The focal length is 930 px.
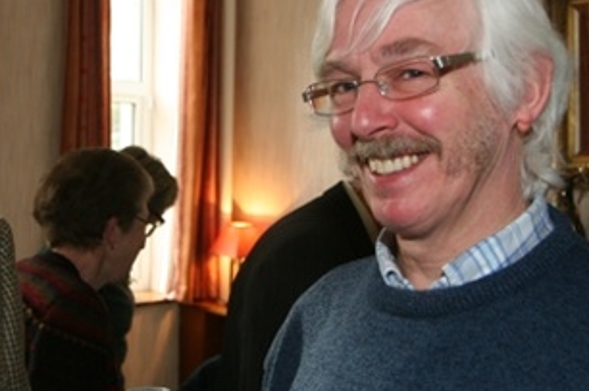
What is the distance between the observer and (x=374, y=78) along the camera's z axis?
1.33 m

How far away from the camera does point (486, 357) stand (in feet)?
3.90

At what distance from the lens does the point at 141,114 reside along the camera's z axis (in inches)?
262

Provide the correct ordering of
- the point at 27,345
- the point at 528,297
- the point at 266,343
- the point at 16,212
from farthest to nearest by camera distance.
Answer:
1. the point at 16,212
2. the point at 27,345
3. the point at 266,343
4. the point at 528,297

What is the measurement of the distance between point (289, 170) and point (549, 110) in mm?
4963

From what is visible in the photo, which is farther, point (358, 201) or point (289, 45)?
point (289, 45)

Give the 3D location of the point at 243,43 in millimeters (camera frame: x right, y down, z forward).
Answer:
(-367, -1088, 6631)

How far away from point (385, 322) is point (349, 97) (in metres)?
0.33

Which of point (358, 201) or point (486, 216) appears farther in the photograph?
point (358, 201)

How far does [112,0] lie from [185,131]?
1.07 meters

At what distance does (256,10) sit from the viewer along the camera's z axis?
652 centimetres

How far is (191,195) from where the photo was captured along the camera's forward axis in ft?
21.0

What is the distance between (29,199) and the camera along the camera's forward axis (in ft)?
18.6

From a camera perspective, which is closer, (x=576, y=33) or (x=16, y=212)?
(x=576, y=33)

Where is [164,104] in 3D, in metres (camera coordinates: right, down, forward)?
(-0.94, -0.66, 6.68)

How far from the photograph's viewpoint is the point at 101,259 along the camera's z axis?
265 cm

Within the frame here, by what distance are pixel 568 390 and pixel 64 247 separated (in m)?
1.78

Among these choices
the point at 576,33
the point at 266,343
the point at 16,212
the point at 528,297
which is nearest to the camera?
the point at 528,297

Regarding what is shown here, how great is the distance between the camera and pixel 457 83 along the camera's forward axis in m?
1.31

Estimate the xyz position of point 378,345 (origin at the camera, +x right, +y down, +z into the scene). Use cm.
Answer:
(11, 21, 129)

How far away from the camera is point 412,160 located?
1.31 meters

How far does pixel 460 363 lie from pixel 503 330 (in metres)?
0.07

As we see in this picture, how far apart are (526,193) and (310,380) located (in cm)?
42
